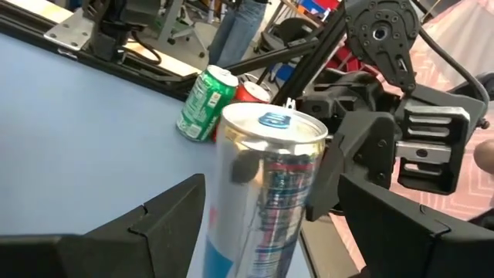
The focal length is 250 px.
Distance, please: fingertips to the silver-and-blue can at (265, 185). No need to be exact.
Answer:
It measures 1 centimetre.
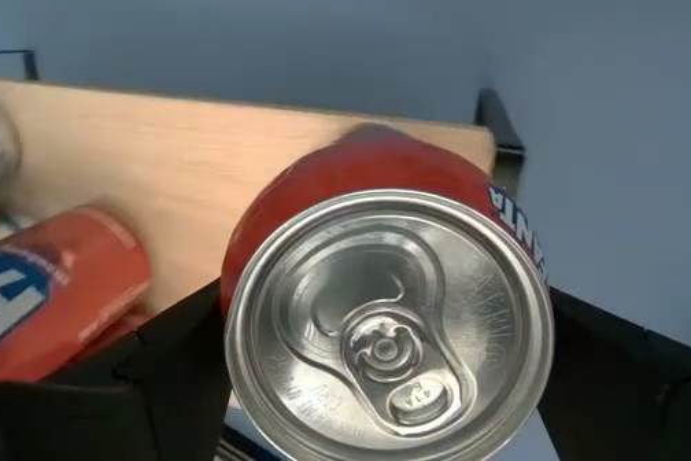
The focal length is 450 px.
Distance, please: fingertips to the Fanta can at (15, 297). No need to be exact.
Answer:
It measures 17 centimetres.
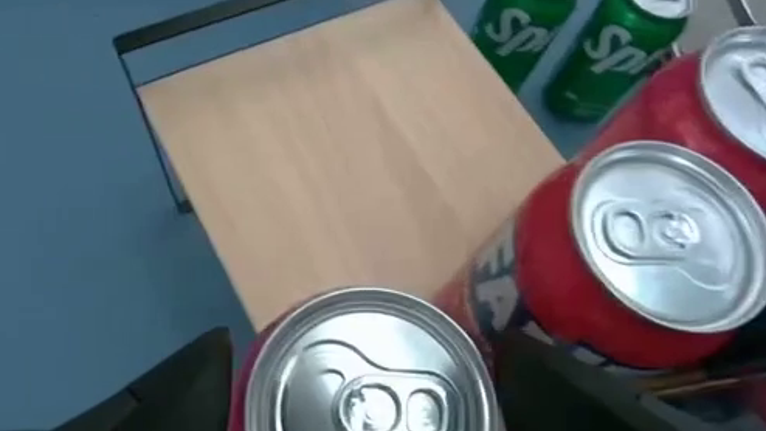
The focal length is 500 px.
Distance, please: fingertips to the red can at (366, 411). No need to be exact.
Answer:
It measures 2 centimetres.
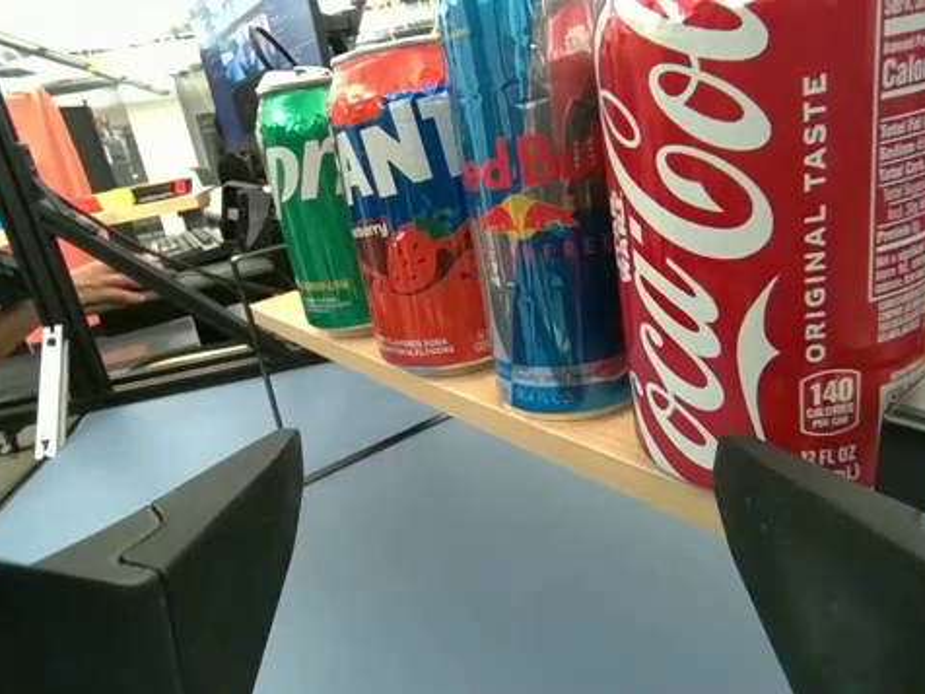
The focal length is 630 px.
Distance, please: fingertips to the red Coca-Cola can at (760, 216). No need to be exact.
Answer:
It measures 8 centimetres.
